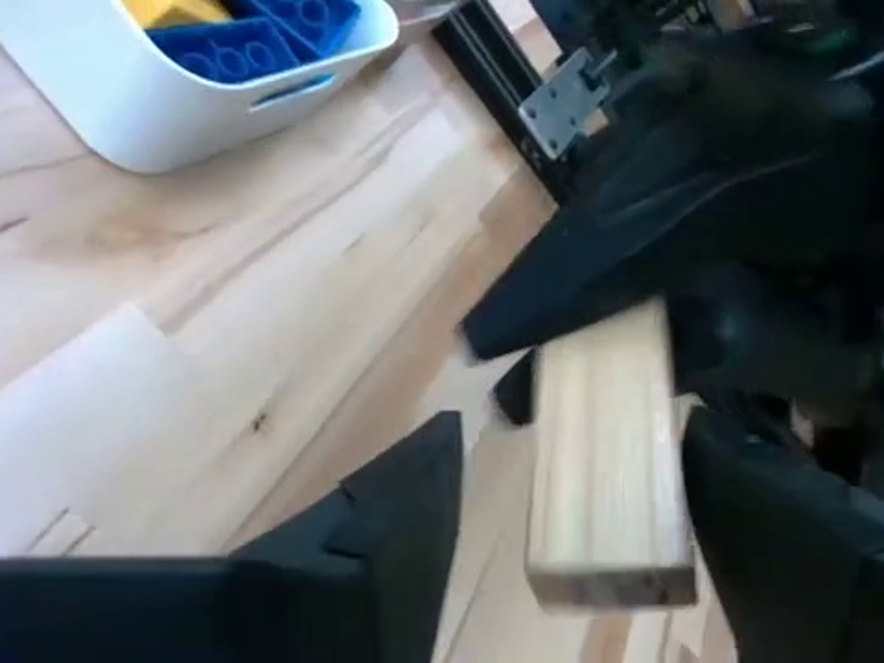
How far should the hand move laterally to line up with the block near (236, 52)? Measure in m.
left: 0.13
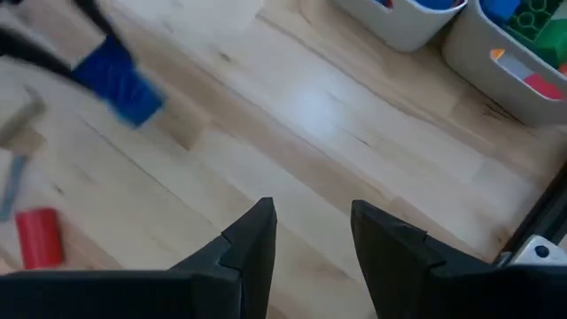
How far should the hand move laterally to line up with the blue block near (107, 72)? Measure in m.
left: 0.14
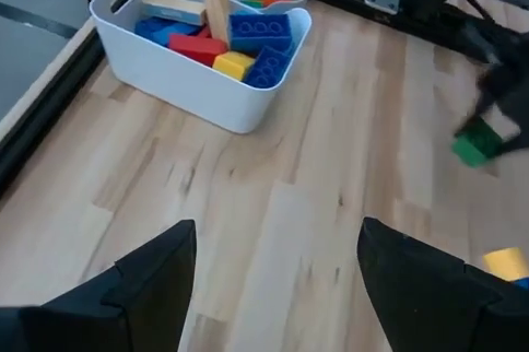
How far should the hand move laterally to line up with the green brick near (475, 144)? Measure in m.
right: 0.22
